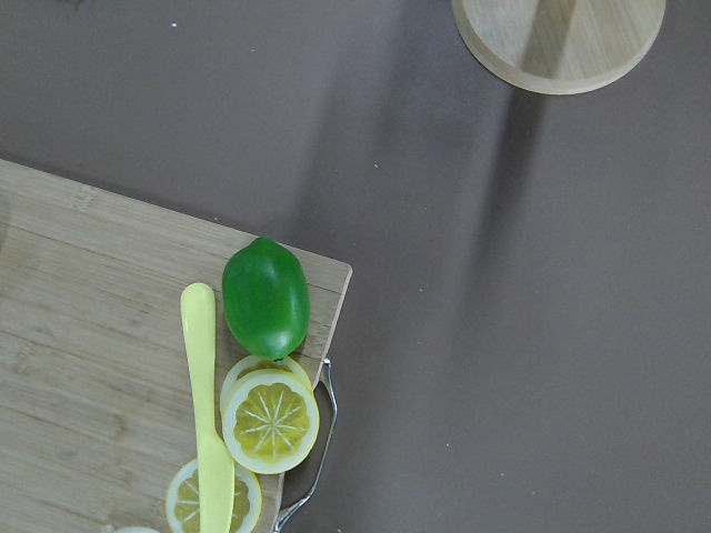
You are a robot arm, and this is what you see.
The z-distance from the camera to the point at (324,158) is 14.3 inches.
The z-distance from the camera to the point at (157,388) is 12.9 inches.
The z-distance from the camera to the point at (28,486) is 12.6 inches.
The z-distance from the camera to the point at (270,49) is 14.7 inches.
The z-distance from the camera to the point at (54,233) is 13.6 inches.
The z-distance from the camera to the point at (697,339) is 13.4 inches.
